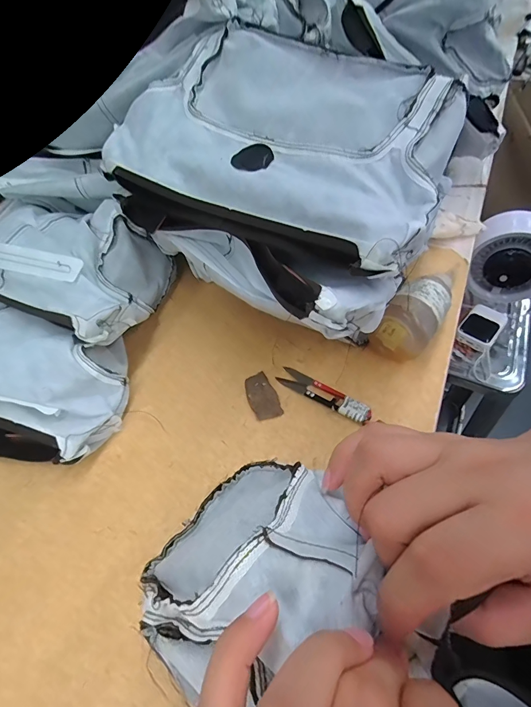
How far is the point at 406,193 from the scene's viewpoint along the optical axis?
11.57 inches

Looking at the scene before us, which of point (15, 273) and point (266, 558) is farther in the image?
point (15, 273)

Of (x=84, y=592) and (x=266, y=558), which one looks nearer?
(x=266, y=558)

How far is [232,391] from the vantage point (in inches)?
15.58

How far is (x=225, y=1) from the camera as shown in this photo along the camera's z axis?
37.9 centimetres

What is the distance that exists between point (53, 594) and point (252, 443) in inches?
7.81

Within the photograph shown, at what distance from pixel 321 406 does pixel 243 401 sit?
81 mm

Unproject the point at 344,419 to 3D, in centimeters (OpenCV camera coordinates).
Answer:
(7.8, 6.6, 36.5)

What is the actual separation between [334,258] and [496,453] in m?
0.184

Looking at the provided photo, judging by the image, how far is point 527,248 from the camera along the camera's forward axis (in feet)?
2.139

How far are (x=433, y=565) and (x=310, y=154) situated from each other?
318 mm

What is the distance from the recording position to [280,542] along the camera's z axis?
0.171m

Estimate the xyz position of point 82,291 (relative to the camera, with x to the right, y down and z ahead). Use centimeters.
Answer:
(-18.0, -6.1, 36.3)

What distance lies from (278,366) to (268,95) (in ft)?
0.892

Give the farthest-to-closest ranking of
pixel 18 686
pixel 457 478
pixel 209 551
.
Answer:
pixel 18 686
pixel 209 551
pixel 457 478

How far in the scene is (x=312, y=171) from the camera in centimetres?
31.4

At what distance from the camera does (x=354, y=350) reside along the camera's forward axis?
415 mm

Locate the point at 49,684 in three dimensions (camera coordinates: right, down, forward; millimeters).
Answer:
(-152, 233, 259)

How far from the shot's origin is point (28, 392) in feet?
1.114

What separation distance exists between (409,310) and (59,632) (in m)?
0.395

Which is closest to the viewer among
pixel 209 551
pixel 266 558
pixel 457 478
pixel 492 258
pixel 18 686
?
pixel 457 478

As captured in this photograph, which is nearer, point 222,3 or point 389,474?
point 389,474

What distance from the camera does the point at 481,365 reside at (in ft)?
2.196
